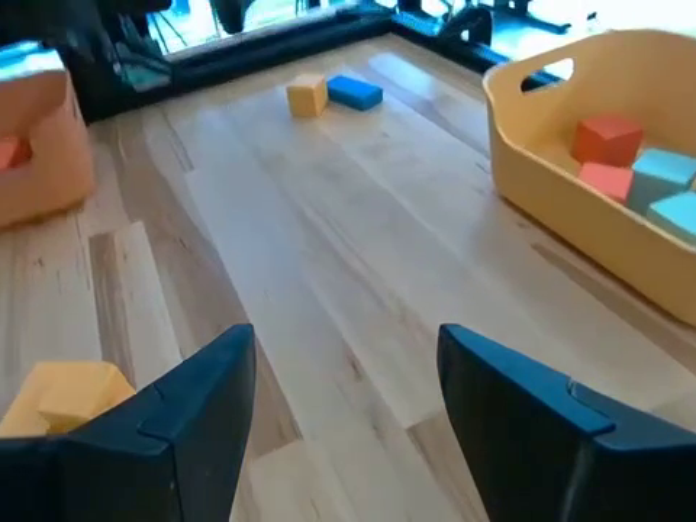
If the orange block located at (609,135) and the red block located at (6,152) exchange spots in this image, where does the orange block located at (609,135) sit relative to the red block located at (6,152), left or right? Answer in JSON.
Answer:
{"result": "left"}
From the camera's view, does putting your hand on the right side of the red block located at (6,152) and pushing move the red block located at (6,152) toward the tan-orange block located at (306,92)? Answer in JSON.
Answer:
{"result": "no"}
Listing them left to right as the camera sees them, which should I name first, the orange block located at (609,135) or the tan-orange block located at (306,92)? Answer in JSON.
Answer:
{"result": "the tan-orange block"}
